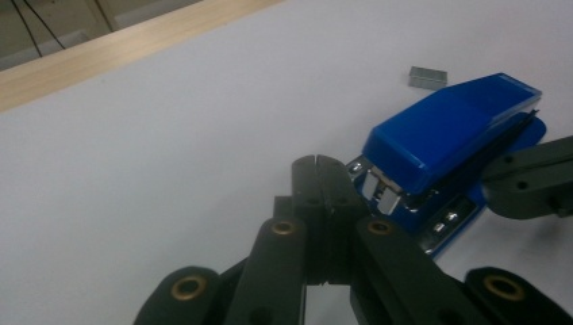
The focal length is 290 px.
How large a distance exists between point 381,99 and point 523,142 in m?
0.082

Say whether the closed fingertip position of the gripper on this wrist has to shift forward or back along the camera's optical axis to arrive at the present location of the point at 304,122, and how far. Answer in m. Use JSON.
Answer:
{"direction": "forward", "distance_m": 0.072}

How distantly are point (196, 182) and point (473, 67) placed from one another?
0.697ft

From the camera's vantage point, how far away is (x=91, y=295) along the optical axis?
0.410ft

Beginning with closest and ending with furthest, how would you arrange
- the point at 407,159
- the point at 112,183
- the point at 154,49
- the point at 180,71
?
1. the point at 407,159
2. the point at 112,183
3. the point at 180,71
4. the point at 154,49

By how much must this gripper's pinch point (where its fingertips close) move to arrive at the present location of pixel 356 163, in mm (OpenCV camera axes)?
(23, -7, 24)

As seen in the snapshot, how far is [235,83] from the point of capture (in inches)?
8.25

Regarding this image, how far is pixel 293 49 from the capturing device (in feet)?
0.766

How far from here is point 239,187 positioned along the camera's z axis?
0.157 m

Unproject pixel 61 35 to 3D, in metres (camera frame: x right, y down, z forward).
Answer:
(-0.815, -0.458, 1.052)

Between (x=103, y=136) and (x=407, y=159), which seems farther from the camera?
(x=103, y=136)

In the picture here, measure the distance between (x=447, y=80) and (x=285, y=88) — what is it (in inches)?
4.56

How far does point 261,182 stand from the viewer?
0.159 metres

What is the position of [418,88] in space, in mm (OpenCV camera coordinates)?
(91, -51, 203)

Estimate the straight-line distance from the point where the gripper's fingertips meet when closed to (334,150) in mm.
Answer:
62

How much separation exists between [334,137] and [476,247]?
9.1 centimetres

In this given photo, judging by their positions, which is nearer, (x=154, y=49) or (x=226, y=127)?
(x=226, y=127)

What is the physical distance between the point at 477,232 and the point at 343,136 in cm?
8.4

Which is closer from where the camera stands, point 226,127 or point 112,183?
point 112,183

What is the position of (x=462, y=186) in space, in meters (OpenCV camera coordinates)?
(0.081, 0.011, 0.134)

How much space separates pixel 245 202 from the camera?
0.496ft

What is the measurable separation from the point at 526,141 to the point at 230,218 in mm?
162

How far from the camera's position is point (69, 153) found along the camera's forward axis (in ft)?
0.566

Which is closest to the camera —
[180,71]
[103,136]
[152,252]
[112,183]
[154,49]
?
[152,252]

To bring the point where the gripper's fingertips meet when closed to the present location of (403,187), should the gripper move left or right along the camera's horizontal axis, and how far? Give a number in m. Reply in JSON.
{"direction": "right", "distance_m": 0.029}

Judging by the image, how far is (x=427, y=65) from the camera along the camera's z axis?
0.715 feet

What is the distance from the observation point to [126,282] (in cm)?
12.8
